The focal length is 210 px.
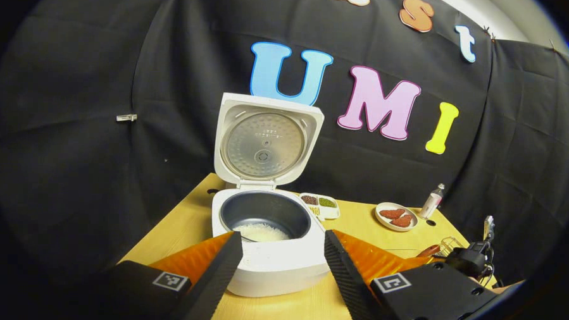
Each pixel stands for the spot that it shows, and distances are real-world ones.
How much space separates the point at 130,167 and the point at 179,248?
2.040 feet

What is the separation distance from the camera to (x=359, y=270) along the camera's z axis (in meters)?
0.091

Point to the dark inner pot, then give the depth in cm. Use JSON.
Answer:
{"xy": [268, 215], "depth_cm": 53.9}

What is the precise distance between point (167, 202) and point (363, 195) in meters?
0.995

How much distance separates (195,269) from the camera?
91 millimetres

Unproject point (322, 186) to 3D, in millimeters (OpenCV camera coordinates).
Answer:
(175, 139, 917)

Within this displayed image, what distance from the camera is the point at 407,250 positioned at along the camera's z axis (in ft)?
1.759

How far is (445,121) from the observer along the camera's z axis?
759mm

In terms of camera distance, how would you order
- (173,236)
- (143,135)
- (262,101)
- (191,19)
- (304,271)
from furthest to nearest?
(143,135) > (191,19) > (173,236) > (262,101) > (304,271)

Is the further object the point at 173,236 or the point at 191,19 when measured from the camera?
the point at 191,19

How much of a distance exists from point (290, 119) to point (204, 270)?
1.288ft

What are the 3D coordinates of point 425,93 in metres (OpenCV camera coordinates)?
(0.661, -0.331, 0.731)

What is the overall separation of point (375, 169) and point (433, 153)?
0.359 m

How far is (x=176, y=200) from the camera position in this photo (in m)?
0.923

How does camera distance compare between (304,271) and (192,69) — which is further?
(192,69)

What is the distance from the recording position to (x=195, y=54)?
0.667 m

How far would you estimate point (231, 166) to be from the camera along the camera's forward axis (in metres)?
0.483

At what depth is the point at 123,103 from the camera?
631mm
